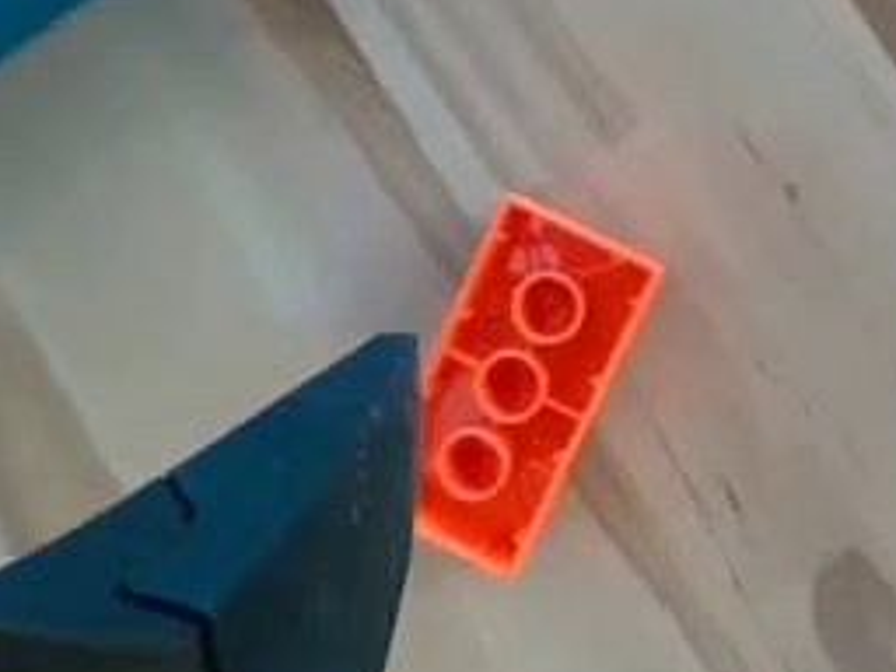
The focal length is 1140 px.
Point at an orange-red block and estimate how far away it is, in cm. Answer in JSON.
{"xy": [526, 379], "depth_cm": 21.0}
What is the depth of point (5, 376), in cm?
24.3
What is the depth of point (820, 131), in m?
0.225
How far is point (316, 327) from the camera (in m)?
0.235
